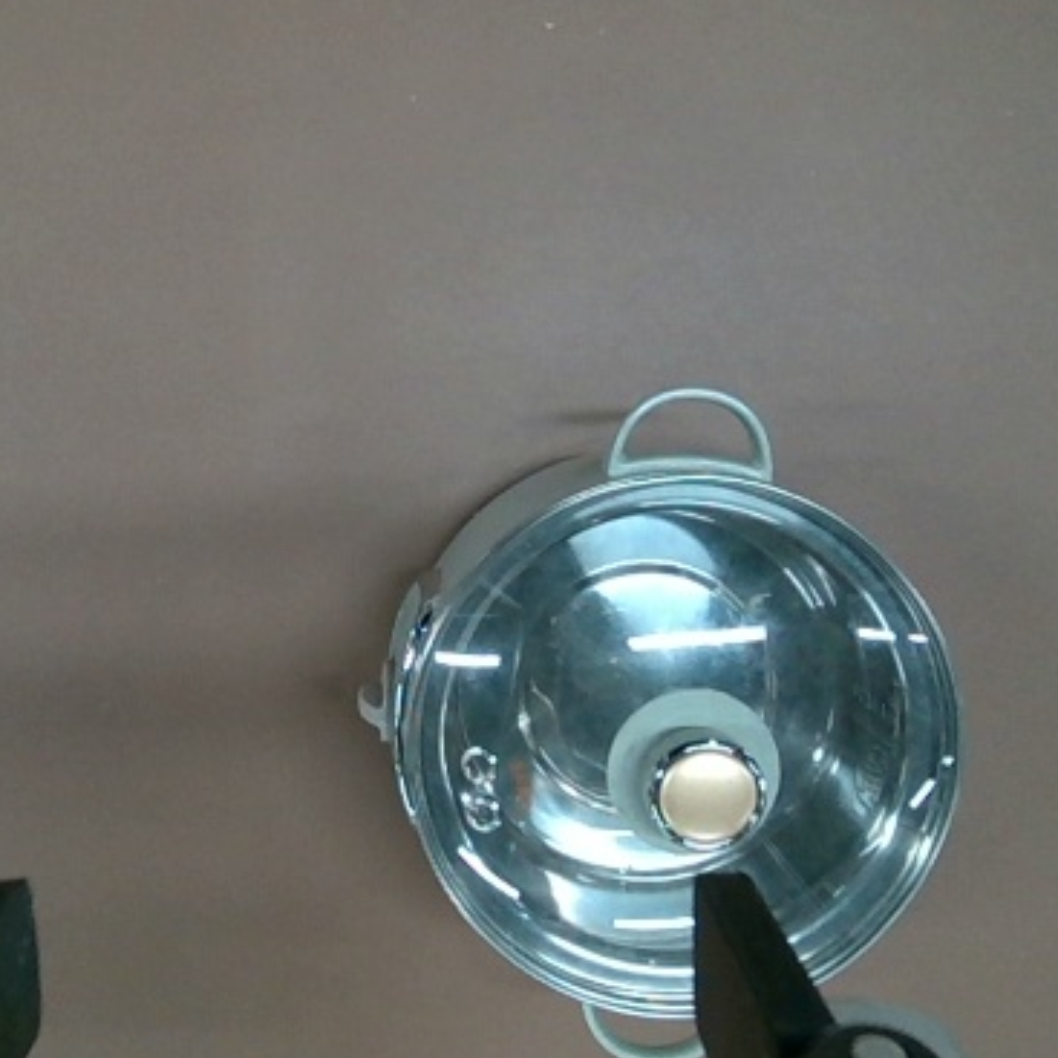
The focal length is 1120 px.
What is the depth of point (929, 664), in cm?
48.4
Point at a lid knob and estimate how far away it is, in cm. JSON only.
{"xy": [704, 788], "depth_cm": 42.4}
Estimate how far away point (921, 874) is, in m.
0.481
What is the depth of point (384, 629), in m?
0.610
